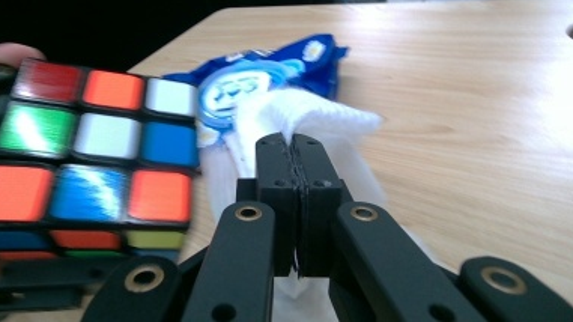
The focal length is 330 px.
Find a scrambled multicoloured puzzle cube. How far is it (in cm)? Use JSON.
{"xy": [81, 190], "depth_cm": 8.9}
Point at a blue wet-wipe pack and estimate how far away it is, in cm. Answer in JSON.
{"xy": [242, 74], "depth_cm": 32.7}
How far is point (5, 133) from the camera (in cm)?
9.0
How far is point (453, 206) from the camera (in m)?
0.20
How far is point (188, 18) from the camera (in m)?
1.29
